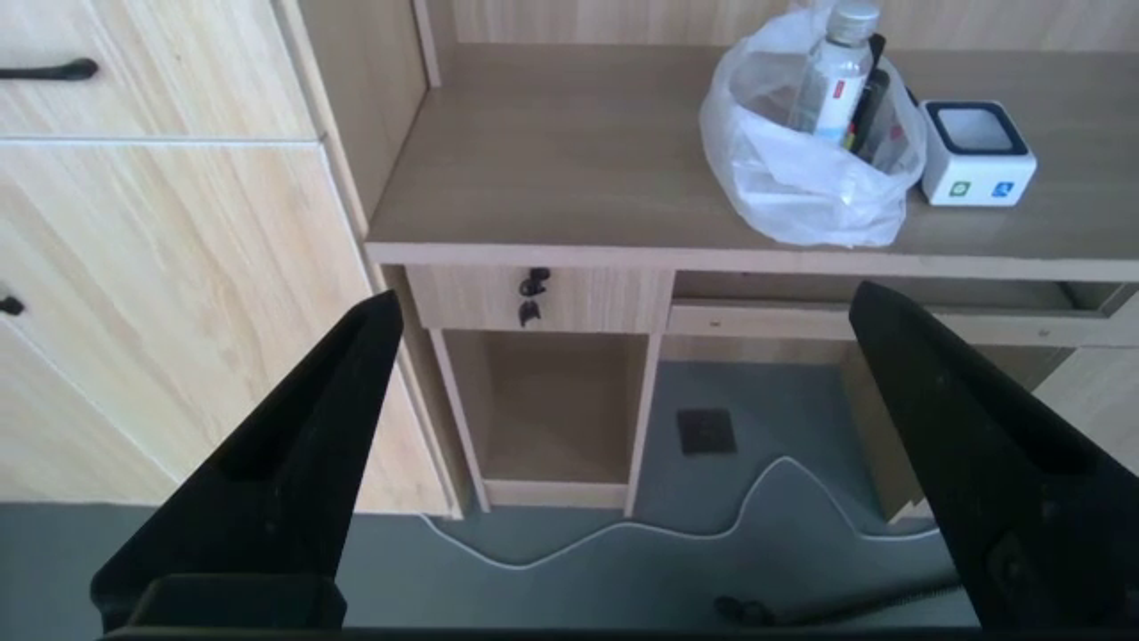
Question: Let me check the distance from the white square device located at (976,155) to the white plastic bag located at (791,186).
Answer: The white square device located at (976,155) and the white plastic bag located at (791,186) are 23.1cm apart.

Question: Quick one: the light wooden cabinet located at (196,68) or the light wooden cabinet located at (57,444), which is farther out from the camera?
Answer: Of the light wooden cabinet located at (57,444) and the light wooden cabinet located at (196,68), the one farther from the camera is the light wooden cabinet located at (57,444).

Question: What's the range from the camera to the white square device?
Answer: Relative to the camera, the white square device sits at a depth of 60.7cm.

